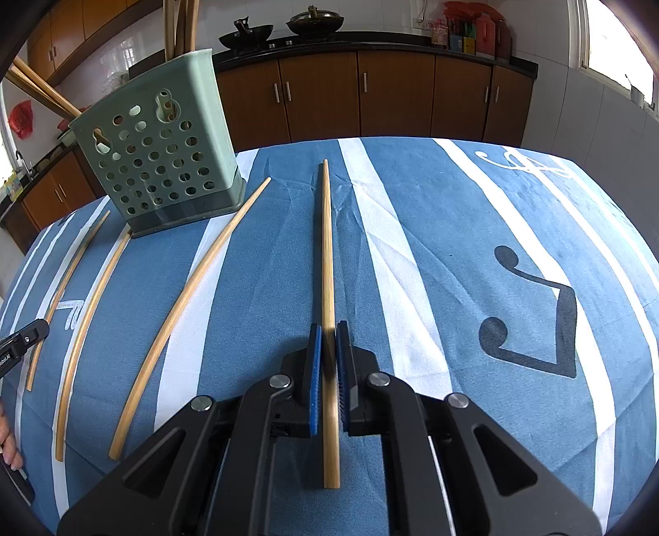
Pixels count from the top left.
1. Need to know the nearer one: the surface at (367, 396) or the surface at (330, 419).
The surface at (367, 396) is in front.
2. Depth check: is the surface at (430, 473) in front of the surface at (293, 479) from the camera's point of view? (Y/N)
Y
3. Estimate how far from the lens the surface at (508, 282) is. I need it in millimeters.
Depth: 143 mm.
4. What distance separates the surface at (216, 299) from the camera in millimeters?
About 153 mm.
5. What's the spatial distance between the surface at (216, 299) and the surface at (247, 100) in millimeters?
Estimated: 1298 mm.
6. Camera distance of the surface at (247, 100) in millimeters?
Its depth is about 1050 mm.
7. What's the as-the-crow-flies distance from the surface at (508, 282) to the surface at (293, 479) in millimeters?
About 174 mm apart.
